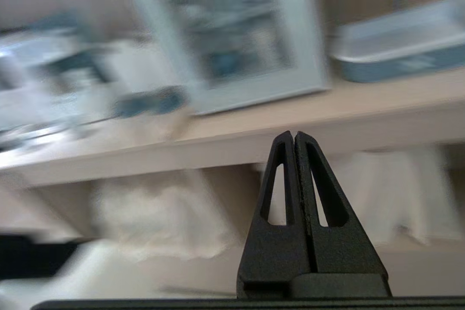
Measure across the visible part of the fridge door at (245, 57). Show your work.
Actual size ≈ 38.9 cm
Edge pixels: (169, 57), (325, 57)
Size in pixels = 325 − 169 = 156 px
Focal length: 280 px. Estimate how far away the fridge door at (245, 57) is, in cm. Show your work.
Distance = focal length × actual size ÷ size in pixels = 280 × 38.9 ÷ 156 = 69.8 cm
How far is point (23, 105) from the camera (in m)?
1.277
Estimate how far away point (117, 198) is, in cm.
123.9
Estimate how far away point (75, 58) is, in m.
1.141
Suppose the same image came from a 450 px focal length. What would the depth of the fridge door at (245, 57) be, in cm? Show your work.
Distance = focal length × actual size ÷ size in pixels = 450 × 38.9 ÷ 156 = 112.2 cm
